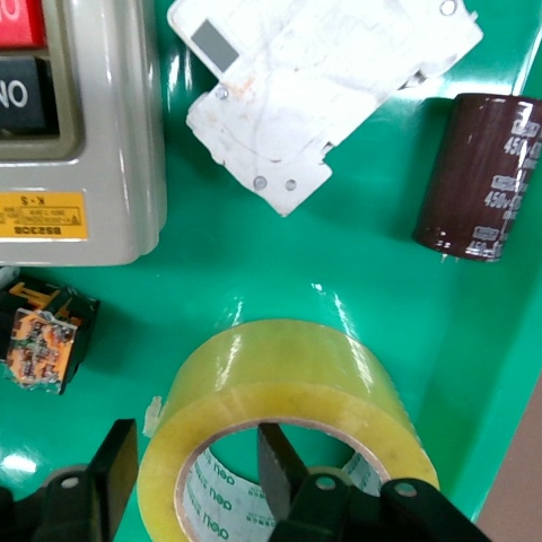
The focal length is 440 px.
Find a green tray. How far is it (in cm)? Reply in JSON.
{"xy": [256, 283], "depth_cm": 18.3}
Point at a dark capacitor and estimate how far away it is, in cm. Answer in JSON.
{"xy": [482, 174], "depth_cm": 13.6}
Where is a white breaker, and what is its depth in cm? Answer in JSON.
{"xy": [313, 79], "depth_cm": 12.3}
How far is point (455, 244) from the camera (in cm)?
14.5
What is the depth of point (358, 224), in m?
0.171
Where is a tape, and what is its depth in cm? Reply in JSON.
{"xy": [285, 395], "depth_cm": 14.2}
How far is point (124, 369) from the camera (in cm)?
20.3
